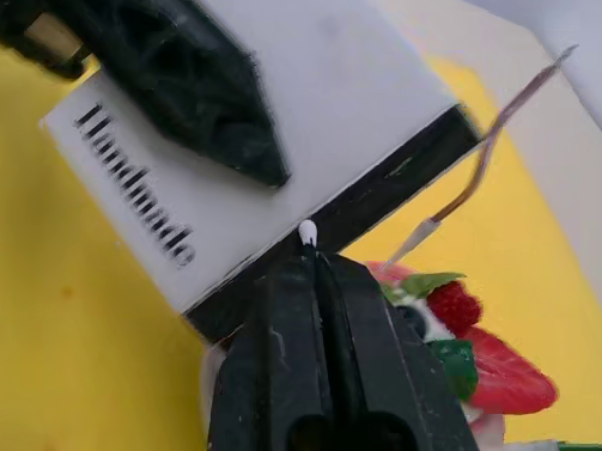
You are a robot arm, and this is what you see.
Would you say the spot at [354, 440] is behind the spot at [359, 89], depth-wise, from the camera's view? No.
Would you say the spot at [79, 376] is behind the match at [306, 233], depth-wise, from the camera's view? Yes.
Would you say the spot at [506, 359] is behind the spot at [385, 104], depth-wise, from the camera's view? Yes.
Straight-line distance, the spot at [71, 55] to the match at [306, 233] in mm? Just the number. 93
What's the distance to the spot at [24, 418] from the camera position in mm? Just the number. 153
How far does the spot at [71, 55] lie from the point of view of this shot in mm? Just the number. 135
